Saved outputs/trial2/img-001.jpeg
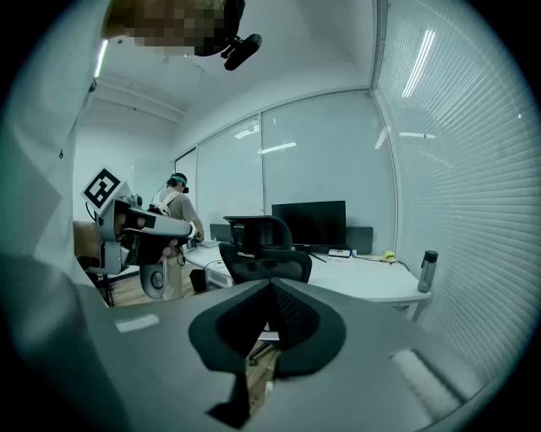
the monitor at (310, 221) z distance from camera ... 101 centimeters.
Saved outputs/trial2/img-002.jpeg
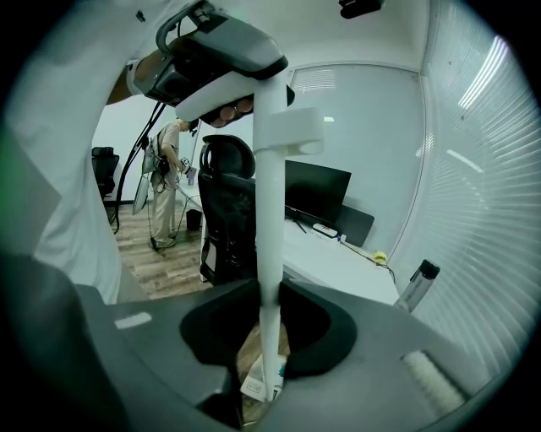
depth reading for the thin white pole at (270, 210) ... 9 centimeters.
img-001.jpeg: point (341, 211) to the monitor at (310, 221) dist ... 26 centimeters.
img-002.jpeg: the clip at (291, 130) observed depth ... 8 centimeters.
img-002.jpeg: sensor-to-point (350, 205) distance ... 85 centimeters.
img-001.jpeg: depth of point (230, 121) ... 159 centimeters.
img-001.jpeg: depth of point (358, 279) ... 60 centimeters.
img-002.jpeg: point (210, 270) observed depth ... 71 centimeters.
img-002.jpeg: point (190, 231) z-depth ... 186 centimeters.
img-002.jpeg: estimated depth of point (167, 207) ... 117 centimeters.
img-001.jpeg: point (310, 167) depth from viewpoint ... 113 centimeters.
